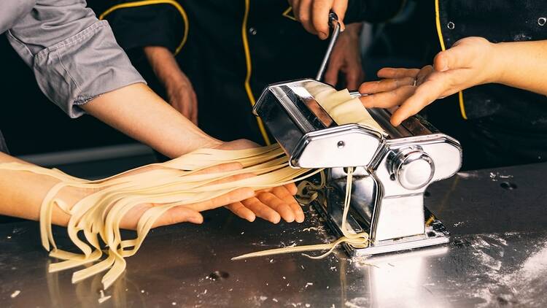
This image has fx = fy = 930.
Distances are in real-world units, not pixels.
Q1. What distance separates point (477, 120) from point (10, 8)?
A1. 609 millimetres

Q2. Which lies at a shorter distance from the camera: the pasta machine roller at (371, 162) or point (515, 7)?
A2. The pasta machine roller at (371, 162)

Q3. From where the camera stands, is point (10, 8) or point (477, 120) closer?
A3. Point (10, 8)

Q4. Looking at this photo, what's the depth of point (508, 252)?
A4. 976 millimetres

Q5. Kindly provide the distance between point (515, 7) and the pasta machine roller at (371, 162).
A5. 342 millimetres

